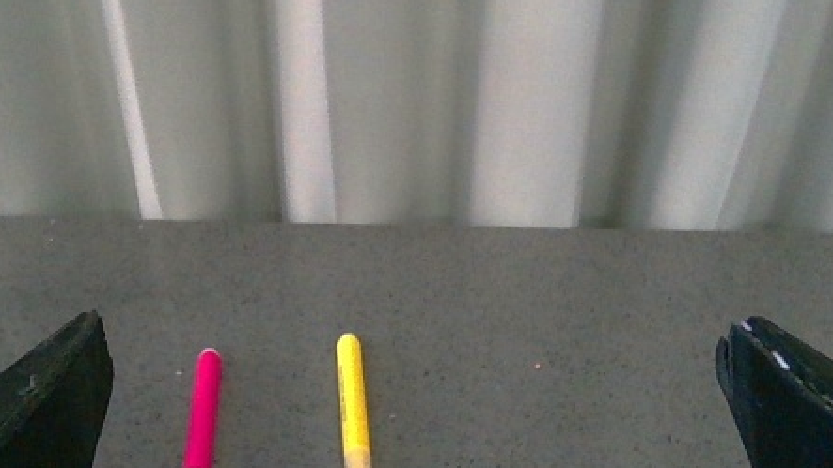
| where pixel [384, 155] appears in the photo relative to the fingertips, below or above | above |
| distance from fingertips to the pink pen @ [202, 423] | 37.8 centimeters |
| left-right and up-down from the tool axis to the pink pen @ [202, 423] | left by 9.3 centimeters / down by 28.3 centimeters |
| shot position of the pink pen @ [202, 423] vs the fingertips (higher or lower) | lower |
